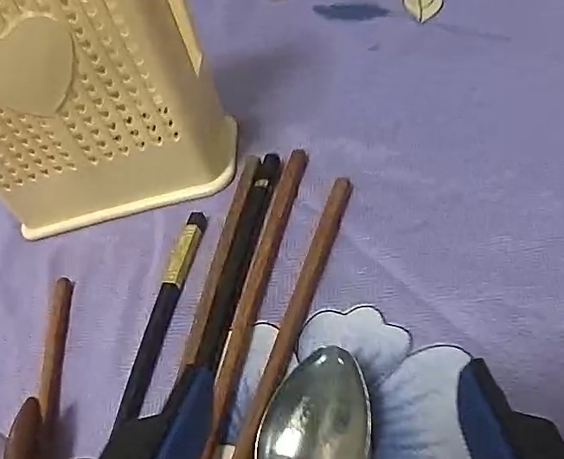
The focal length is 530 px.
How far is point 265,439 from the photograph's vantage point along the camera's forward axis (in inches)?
6.13

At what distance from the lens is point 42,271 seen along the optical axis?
0.261 metres

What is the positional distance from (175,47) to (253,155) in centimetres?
7.8

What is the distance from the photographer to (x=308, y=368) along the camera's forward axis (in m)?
0.163

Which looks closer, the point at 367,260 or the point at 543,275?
the point at 543,275

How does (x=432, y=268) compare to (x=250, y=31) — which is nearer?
(x=432, y=268)

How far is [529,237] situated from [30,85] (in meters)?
0.219

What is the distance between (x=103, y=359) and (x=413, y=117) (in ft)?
0.612

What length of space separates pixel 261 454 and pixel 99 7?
172 mm

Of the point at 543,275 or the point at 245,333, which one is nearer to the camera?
the point at 543,275

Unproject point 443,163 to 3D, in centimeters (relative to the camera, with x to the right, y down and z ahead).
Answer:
(7.3, -3.0, 23.2)

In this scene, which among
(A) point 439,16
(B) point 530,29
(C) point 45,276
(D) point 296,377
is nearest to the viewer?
(D) point 296,377

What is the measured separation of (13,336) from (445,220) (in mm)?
209

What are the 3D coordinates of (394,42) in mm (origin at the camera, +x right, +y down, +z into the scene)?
(69, -118, 315)

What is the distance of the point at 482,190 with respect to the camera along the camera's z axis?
0.700 feet

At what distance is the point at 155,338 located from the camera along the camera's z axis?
8.16 inches

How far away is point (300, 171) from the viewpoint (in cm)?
25.2

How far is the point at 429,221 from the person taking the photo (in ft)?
0.693

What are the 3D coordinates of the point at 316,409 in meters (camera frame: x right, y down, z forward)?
(0.010, 0.054, 0.154)

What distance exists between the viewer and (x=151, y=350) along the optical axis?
0.669 feet

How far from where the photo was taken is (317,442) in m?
0.150

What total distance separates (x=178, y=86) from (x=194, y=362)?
11.6cm

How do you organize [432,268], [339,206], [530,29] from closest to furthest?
[432,268] → [339,206] → [530,29]
